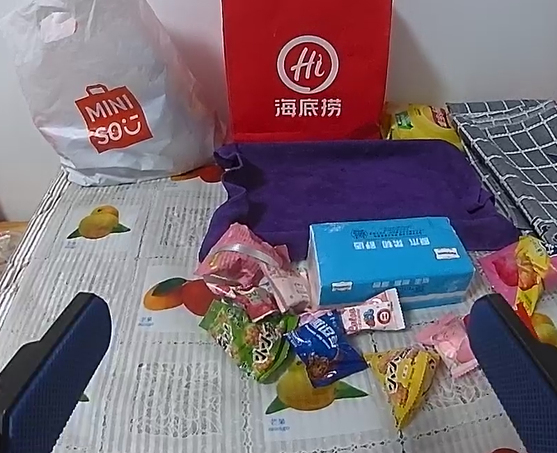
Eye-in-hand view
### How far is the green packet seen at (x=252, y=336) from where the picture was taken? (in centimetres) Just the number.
36

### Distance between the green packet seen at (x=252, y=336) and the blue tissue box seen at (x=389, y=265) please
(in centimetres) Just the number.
14

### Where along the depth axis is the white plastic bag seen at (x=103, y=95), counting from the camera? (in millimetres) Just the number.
508

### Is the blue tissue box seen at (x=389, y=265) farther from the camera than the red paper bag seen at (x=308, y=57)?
no

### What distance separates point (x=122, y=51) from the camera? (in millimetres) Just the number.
462

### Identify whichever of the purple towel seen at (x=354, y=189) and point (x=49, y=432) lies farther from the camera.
purple towel seen at (x=354, y=189)

